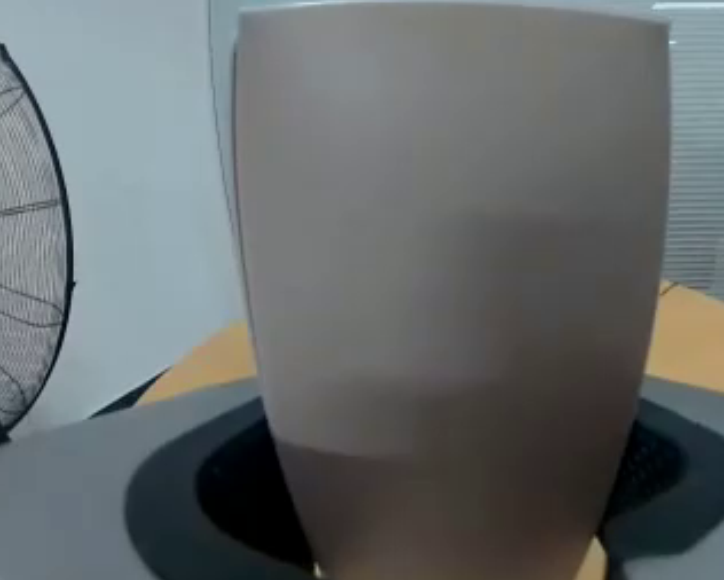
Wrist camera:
(1) Looking at this photo, what's the depth of the spot at [159, 140]?
Solution: The spot at [159, 140] is at a depth of 1.560 metres.
(2) Give the 3D distance separating the spot at [390, 443] and the spot at [709, 198].
Solution: The distance of the spot at [390, 443] from the spot at [709, 198] is about 1.253 metres.
(3) Is the spot at [711, 175] more distant from the camera than 2 metres? Answer yes or no.
Solution: no
(4) From where this photo was taken, how far away is the spot at [677, 72]?
Solution: Seen from the camera, the spot at [677, 72] lies at a depth of 0.604 metres.
(5) the camera and the spot at [156, 308] less than 4 metres apart? Answer yes or no.
Solution: yes
(6) Who's farther from the camera here, the spot at [709, 198] or the spot at [390, 443]?
Solution: For the spot at [709, 198] versus the spot at [390, 443], the deeper object is the spot at [709, 198].
(7) Let me know the depth of the spot at [715, 1].
Solution: In camera coordinates, the spot at [715, 1] has a depth of 0.431 metres.
